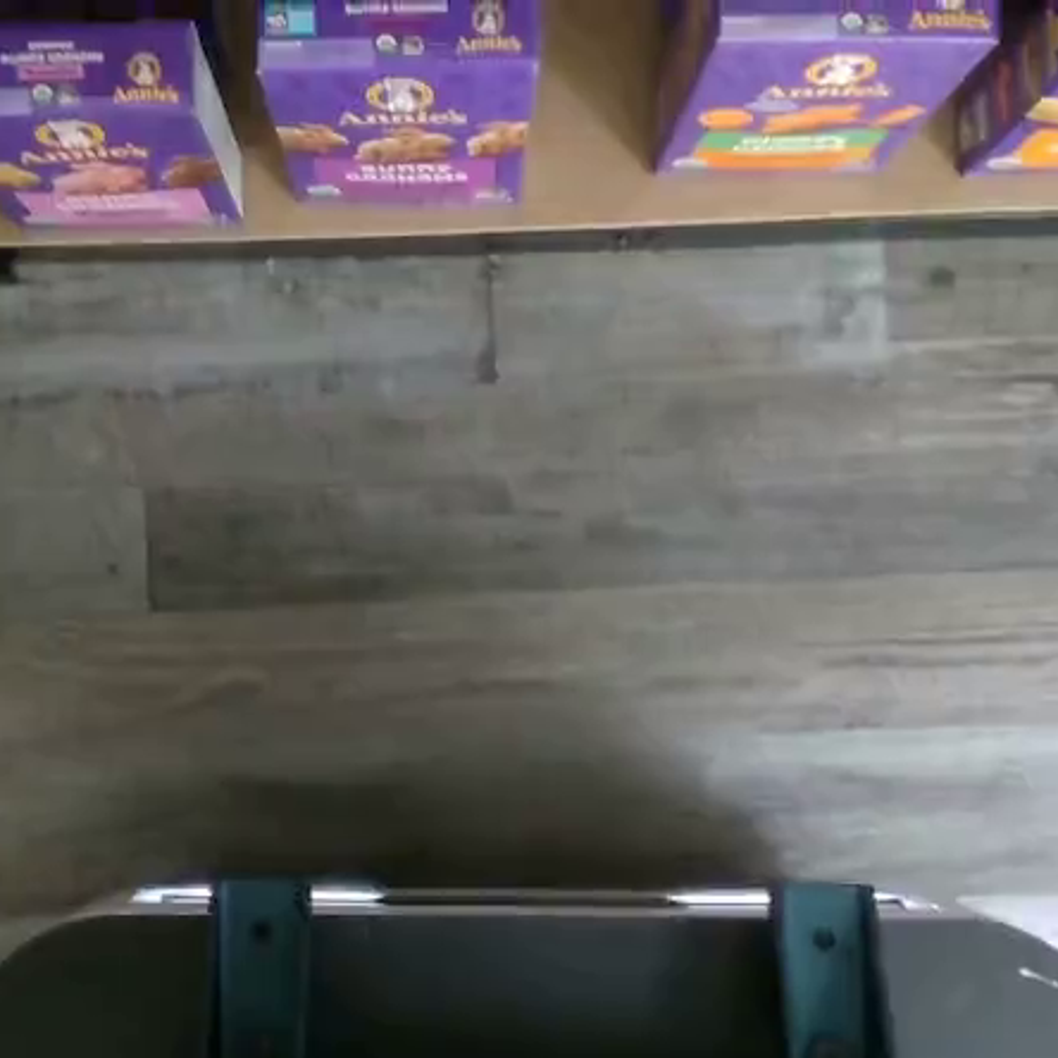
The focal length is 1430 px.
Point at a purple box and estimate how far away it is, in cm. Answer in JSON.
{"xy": [399, 101], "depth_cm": 74.3}
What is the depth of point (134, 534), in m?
0.966
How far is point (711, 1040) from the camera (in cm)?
60.9
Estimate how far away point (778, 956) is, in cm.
59.1
